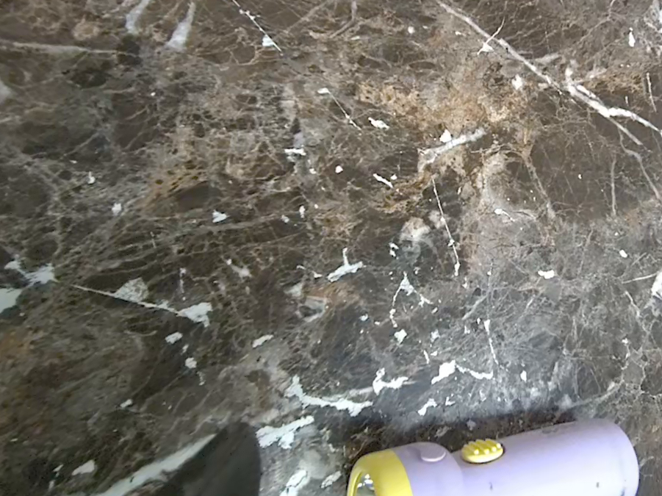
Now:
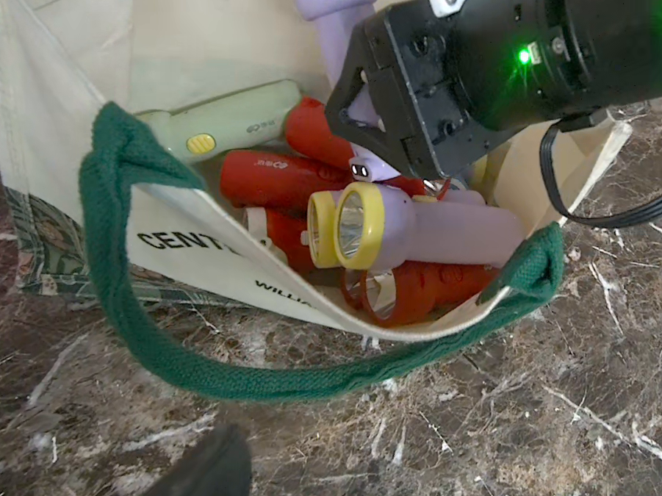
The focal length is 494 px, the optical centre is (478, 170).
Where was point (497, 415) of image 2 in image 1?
[361, 19]
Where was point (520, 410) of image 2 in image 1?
[401, 21]
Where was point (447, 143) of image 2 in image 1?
out of view
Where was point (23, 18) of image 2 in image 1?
out of view
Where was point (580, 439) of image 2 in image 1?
[490, 72]
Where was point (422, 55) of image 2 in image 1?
out of view
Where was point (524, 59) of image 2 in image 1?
out of view
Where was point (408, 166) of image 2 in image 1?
out of view
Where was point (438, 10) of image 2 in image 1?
out of view
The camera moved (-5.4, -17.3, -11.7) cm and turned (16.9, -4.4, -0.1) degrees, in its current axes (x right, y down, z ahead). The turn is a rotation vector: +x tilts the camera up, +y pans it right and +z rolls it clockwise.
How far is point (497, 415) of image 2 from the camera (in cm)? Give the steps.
Match in image 1: (361, 19)
Lens distortion: small, but non-square pixels can throw off triangulation
Depth by eye: about 38.3 cm
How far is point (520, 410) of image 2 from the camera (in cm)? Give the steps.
Match in image 1: (401, 21)
Lens distortion: small, but non-square pixels can throw off triangulation
Depth by eye: about 39.4 cm
